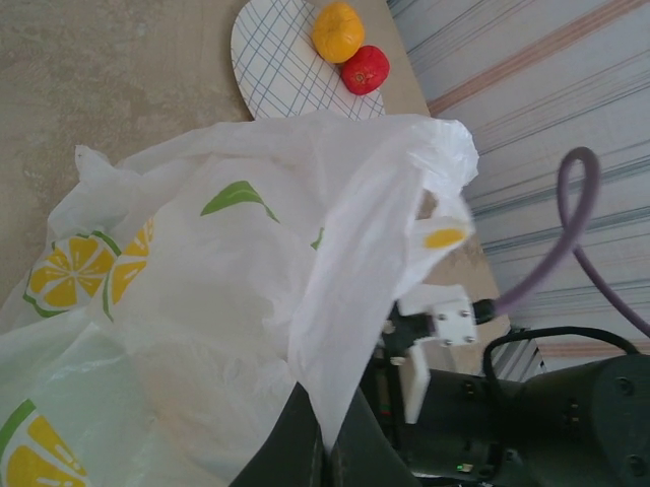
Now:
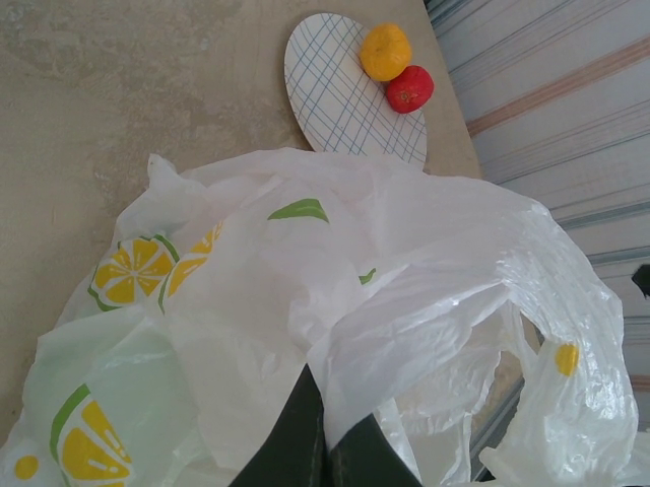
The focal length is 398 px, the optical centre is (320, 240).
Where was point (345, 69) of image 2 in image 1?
[298, 51]
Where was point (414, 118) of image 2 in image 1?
[372, 99]
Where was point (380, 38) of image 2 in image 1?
[331, 17]
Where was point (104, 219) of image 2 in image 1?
[38, 220]
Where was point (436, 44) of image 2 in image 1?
[392, 23]
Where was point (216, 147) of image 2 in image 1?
[161, 138]
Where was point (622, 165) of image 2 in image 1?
[578, 138]
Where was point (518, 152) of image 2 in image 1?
[479, 130]
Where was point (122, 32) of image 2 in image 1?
[46, 18]
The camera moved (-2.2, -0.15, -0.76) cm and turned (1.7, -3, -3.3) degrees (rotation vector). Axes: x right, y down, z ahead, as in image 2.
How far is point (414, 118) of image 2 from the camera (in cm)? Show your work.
Match in image 1: (372, 99)
Lens distortion: small
Without the rotation = (372, 99) rotated by (-1.7, 3, 3.3) degrees = (400, 115)
Disparity in x = 400 - 414 = -14 px
Pixels from centre = 400 - 320 = 80 px
Depth = (focal length · move right - pixels from centre · move ahead) / disparity = (398 · (-2.2) - 80 · (-0.76)) / (-14) = (-875.6 - (-60.8)) / (-14) = -814.8 / (-14) = 58.2 cm
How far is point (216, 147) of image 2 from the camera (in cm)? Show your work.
Match in image 1: (161, 138)
Lens distortion: small
Without the rotation = (161, 138) rotated by (-1.7, 3, 3.3) degrees = (191, 144)
Disparity in x = 191 - 216 = -25 px
Pixels from centre = 191 - 320 = -129 px
Depth = (focal length · move right - pixels from centre · move ahead) / disparity = (398 · (-2.2) - (-129) · (-0.76)) / (-25) = (-875.6 - 98.04) / (-25) = -973.64 / (-25) = 38.9 cm
